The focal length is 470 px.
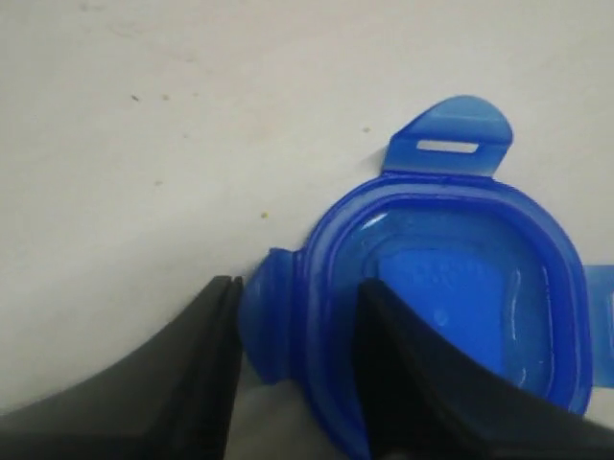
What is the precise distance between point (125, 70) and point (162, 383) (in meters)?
0.108

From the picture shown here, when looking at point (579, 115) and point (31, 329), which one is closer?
point (31, 329)

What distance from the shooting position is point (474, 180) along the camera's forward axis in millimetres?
139

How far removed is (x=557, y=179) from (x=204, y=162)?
11.1 centimetres

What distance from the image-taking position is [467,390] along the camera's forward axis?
7.0cm

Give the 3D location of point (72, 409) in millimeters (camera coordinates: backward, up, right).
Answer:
(-61, -26, -30)

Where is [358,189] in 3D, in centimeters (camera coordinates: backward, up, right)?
(-13.6, 0.6, 1.5)

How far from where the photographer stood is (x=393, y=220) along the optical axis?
0.136 metres

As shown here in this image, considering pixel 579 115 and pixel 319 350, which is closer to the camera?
pixel 319 350

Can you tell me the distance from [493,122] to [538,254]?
40mm

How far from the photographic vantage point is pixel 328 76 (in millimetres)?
151

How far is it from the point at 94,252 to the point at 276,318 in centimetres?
5.5

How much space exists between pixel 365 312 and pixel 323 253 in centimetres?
2.3

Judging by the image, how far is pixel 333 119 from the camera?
5.81 inches

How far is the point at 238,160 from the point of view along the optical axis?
0.463 feet

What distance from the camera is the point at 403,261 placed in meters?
0.133

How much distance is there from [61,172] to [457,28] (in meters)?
0.134

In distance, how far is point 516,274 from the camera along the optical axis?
0.445 ft

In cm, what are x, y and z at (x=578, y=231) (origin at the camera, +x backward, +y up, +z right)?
(-14.8, -0.7, 8.5)

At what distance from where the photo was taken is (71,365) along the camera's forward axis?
0.125 m
